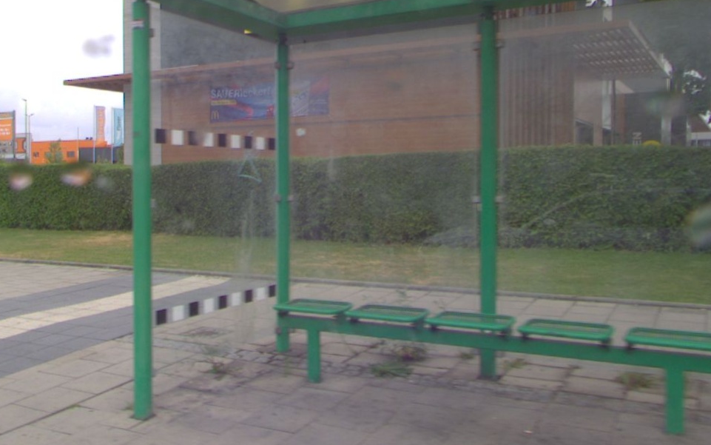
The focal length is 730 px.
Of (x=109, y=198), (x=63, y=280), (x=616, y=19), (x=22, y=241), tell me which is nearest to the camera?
(x=616, y=19)

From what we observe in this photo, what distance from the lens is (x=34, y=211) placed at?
15.7 meters

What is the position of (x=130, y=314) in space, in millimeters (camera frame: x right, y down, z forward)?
(-2127, 832, 6694)

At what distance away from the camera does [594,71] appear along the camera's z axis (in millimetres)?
4336

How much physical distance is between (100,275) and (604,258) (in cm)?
645

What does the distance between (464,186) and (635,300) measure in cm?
440

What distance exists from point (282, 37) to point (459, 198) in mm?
6540

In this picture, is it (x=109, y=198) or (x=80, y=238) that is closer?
(x=80, y=238)

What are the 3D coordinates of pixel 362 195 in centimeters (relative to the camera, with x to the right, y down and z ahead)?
(10, -45, 1207)

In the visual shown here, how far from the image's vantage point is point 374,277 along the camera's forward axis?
8.55 m

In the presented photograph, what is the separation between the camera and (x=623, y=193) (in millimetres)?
10498

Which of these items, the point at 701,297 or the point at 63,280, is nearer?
the point at 701,297

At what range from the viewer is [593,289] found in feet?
25.0

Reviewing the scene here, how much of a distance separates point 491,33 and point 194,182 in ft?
31.9

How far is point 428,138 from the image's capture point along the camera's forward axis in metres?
17.9

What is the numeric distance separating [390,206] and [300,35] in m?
6.69

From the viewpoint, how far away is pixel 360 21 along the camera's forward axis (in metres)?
4.78

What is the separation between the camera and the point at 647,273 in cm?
847

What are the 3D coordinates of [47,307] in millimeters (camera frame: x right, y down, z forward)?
(-3078, 819, 7004)

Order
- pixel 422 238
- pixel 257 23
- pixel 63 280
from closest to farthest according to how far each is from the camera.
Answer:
pixel 257 23 → pixel 63 280 → pixel 422 238

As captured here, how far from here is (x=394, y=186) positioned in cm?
1167

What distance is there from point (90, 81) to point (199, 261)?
13886mm

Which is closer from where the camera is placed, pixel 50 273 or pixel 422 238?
pixel 50 273
